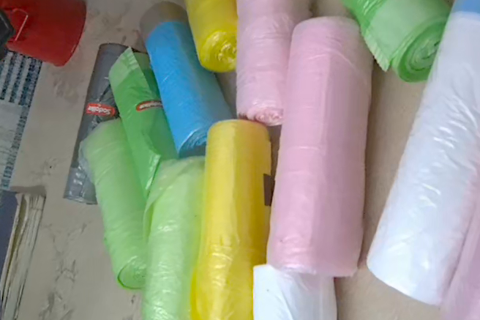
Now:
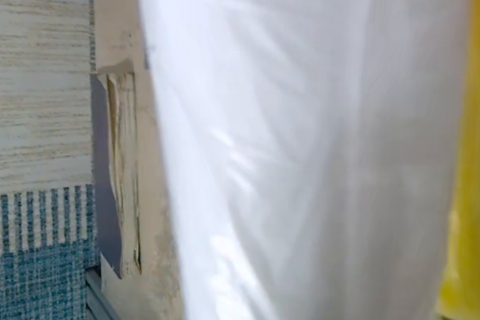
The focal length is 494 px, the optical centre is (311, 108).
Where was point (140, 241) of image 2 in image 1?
out of view
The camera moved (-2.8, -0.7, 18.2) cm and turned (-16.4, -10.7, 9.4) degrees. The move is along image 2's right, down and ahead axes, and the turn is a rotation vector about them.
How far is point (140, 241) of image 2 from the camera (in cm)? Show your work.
Same point in image 1: out of view, so can't triangulate
Depth ≈ 47.6 cm
